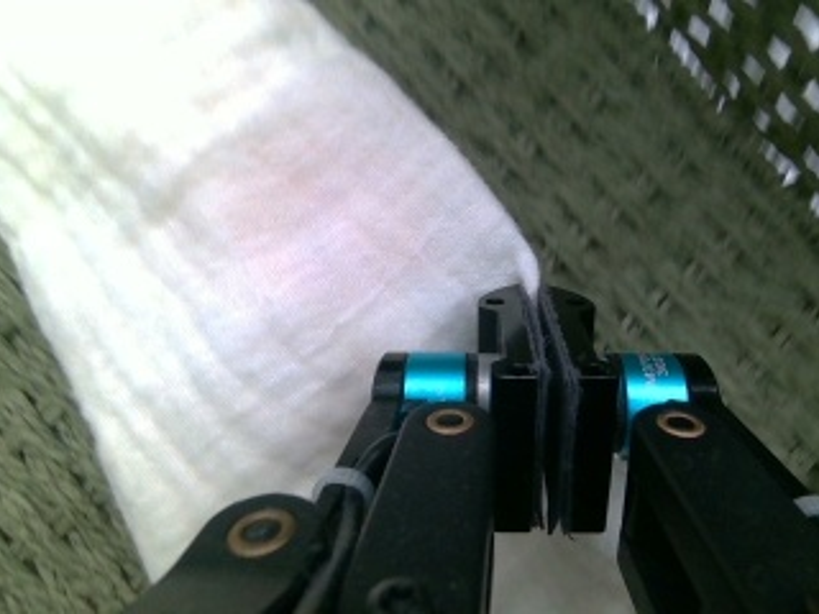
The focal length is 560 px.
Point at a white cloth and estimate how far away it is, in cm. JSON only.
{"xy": [259, 236], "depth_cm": 13.0}
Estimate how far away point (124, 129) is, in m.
0.13
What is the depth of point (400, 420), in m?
0.08
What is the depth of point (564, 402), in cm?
8.1
